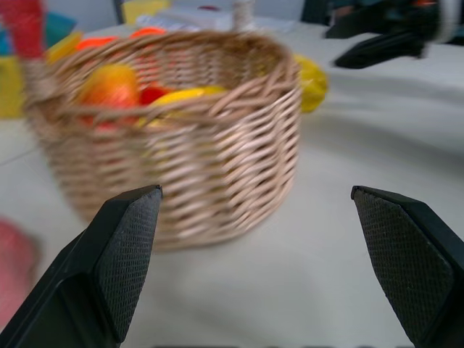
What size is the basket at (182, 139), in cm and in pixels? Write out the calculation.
Physical span ≈ 16.3 cm
Opposite edges: (45, 153), (298, 129)
Span in the image = √((298 − 45)² + (153 − 129)²) = 254 px
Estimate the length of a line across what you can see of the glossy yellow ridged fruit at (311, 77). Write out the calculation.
Physical span ≈ 6.0 cm
Opposite edges: (309, 59), (316, 107)
Span in the image = √((316 − 309)² + (107 − 59)²) = 49 px
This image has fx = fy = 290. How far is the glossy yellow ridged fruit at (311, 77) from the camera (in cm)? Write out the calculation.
Depth = focal length × physical span ÷ span in the image = 290 × 6.0 ÷ 49 = 35.5 cm
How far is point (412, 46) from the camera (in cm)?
29.2
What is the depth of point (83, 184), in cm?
17.2
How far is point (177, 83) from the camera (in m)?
0.309
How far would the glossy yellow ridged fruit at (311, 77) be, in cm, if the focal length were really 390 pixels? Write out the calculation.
Depth = focal length × physical span ÷ span in the image = 390 × 6.0 ÷ 49 = 47.8 cm
